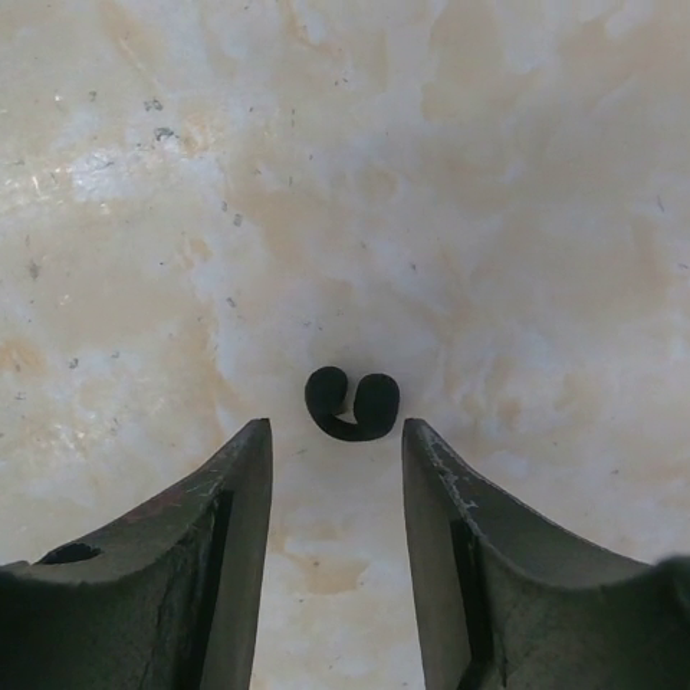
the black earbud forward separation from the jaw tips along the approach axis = 22mm
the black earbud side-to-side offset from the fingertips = 10mm to the right
